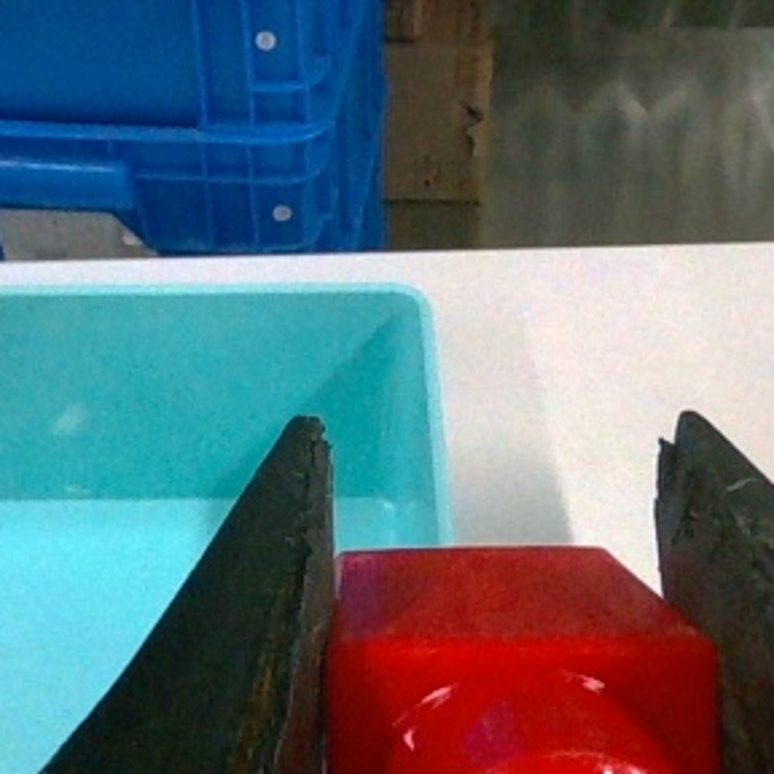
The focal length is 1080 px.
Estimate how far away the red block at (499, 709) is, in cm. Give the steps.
Physical span ~ 2.9 cm
Opposite edges: (329, 709), (718, 709)
Span in pixels = 718 - 329 = 389 px
Distance from the camera = focal length * physical span / span in pixels = 1080 * 2.9 / 389 = 8.1 cm
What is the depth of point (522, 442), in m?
0.46
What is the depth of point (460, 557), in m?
0.09
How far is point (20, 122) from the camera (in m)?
0.60
